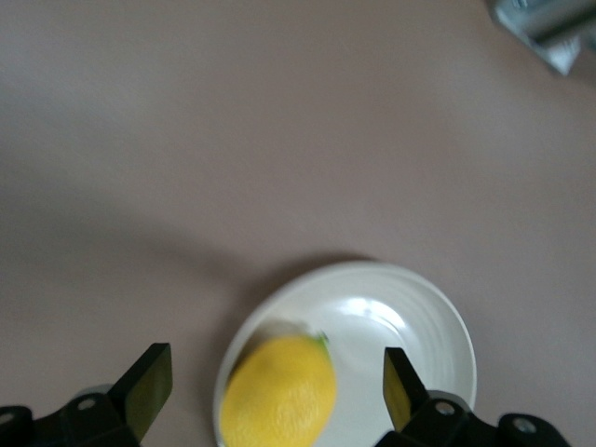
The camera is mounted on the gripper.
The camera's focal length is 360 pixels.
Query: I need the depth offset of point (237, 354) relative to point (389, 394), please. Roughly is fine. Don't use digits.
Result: Nine centimetres.
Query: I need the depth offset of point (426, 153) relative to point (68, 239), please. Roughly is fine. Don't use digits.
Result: Seven centimetres.
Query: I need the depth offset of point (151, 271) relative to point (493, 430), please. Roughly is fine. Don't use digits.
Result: Twelve centimetres.
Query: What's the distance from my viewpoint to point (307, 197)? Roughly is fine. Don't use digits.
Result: Twenty-four centimetres.
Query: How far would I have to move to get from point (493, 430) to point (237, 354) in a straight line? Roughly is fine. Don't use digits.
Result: Sixteen centimetres.
